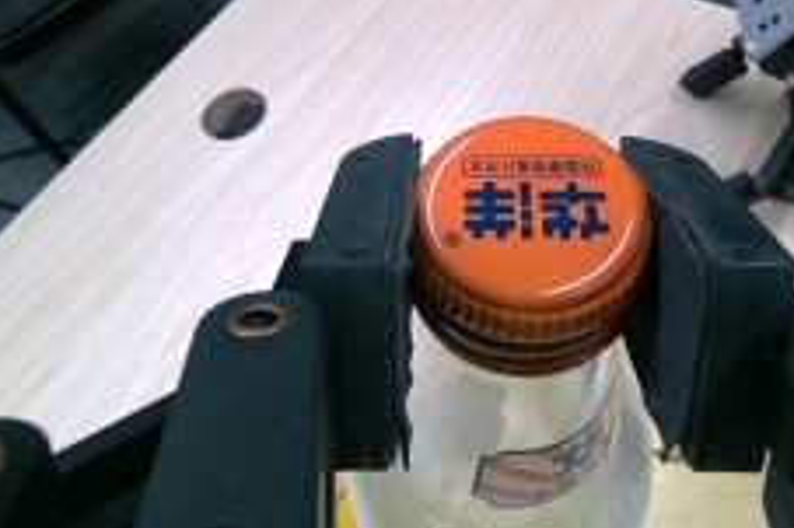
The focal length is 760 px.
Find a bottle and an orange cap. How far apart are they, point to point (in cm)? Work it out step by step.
Bottle: pixel (533, 298), depth ~ 8.1 cm
Orange cap: pixel (533, 208), depth ~ 9.0 cm
Gap across the image ~ 0.9 cm
Depth gap = 9.0 - 8.1 = 0.9 cm
Total distance = sqrt(gap across the image**2 + depth gap**2) = sqrt(0.9**2 + 0.9**2) = 1.3 cm
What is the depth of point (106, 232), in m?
0.512
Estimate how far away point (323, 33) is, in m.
0.600
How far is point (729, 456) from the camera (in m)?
0.082
